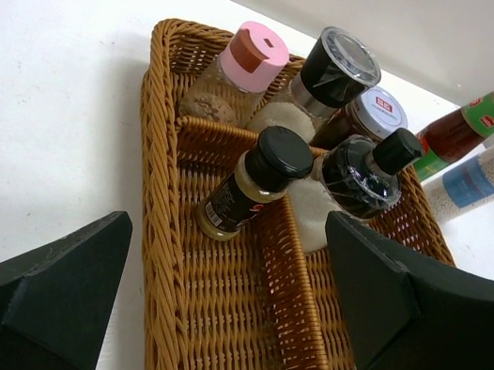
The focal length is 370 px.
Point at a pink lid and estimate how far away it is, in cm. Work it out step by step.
Location: (254, 56)
Edge pixels: (231, 40), (276, 75)
Size in the image = sqrt((276 - 231)^2 + (75 - 40)^2) = 57 px
Real size ≈ 4.4 cm
Distance = focal length * real size / size in the image = 370 * 4.4 / 57 = 28.6 cm
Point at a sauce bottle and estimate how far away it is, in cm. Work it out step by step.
Location: (448, 138)
Edge pixels: (465, 105), (484, 139)
Size in the image = sqrt((484 - 465)^2 + (139 - 105)^2) = 39 px
Real size ≈ 4.1 cm
Distance = focal length * real size / size in the image = 370 * 4.1 / 39 = 38.9 cm
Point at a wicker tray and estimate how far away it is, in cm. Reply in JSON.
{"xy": [241, 326], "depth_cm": 27.3}
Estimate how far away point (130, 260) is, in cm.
26.6
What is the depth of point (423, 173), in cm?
43.2
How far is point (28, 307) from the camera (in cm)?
7.8
